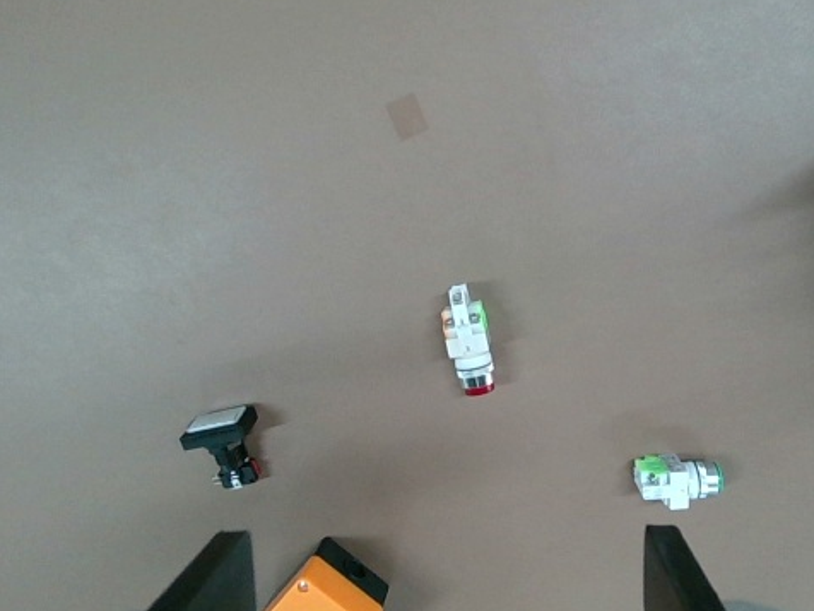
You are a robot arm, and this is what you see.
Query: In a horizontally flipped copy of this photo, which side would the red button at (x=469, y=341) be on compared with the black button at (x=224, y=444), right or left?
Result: left
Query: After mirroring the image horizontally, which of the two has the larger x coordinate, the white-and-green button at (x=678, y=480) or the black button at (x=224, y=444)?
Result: the black button
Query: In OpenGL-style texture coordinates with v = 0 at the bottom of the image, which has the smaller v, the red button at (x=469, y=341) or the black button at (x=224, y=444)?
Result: the black button
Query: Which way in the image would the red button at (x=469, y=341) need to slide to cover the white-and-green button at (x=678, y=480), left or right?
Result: right
